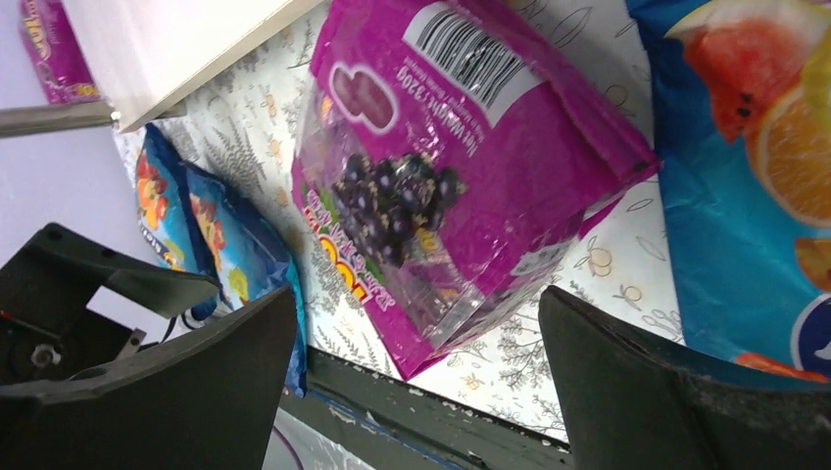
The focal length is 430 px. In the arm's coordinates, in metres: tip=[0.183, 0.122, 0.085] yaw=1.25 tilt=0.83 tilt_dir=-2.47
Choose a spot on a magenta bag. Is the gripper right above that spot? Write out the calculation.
Magenta bag: pixel (468, 152)
Going straight down, the gripper lands at: (446, 274)
Gap right in the picture ≈ 0.004 m
Gap up in the picture ≈ 0.046 m
Picture right, in the arm's axes = (cos(yaw), sin(yaw)) = (cos(1.25), sin(1.25)) = (0.315, 0.949)
Picture up, in the arm's axes = (-sin(yaw), cos(yaw)) = (-0.949, 0.315)
Move = gap right × picture right + gap up × picture up = 0.004 × (0.315, 0.949) + 0.046 × (-0.949, 0.315) = (-0.042, 0.018) m
Goal = tip + move = (0.183, 0.122) + (-0.042, 0.018) = (0.141, 0.140) m
Length of the move = √((-0.042)² + 0.018²) = 0.046 m
Lined up (within 0.02 m)? 0.046 ≥ 0.02, so no
